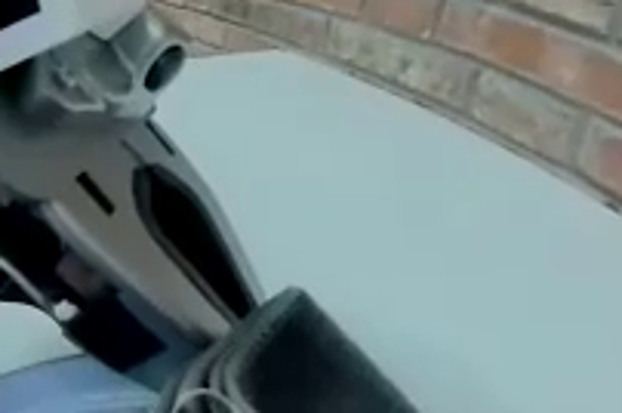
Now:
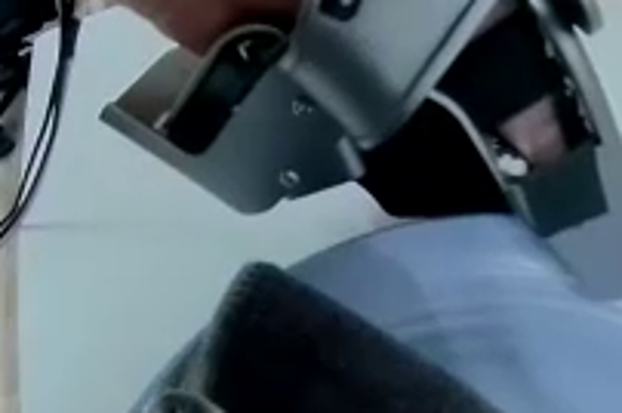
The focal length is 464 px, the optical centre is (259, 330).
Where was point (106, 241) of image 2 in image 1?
out of view
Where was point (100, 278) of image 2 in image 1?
out of view
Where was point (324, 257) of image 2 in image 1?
out of view
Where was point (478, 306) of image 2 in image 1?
out of view
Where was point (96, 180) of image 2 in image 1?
out of view
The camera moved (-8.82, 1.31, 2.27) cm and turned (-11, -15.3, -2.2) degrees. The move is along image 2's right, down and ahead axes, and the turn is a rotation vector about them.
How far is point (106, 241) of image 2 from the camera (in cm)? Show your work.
Match in image 1: out of view, so can't triangulate
Estimated depth ≈ 23.1 cm
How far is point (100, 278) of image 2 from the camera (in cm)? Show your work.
Match in image 1: out of view, so can't triangulate
Estimated depth ≈ 21.8 cm
